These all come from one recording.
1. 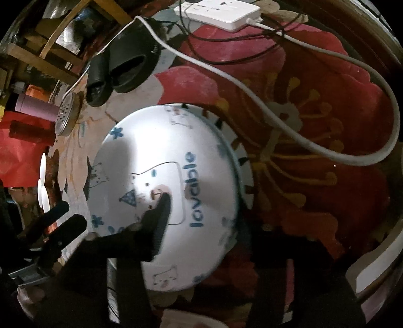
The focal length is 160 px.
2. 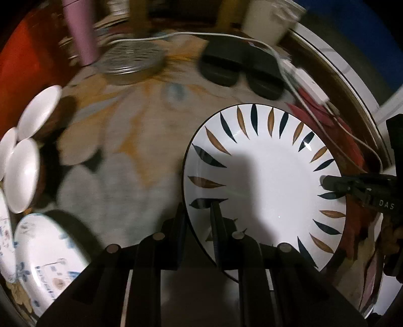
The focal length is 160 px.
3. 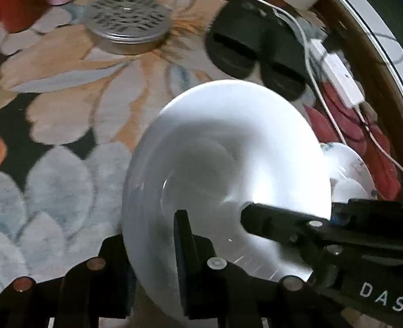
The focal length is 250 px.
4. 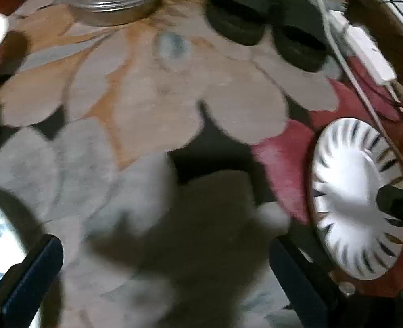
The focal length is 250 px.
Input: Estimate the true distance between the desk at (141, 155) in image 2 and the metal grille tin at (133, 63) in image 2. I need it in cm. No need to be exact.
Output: Approximately 17 centimetres.
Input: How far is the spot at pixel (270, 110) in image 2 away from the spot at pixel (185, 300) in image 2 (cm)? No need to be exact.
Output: Approximately 26 centimetres.
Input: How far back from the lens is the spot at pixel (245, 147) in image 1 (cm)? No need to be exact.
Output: Maybe 17 centimetres.
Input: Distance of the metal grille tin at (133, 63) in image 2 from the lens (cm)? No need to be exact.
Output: The depth is 21 centimetres.
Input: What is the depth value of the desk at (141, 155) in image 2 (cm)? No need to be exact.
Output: Approximately 19 centimetres.
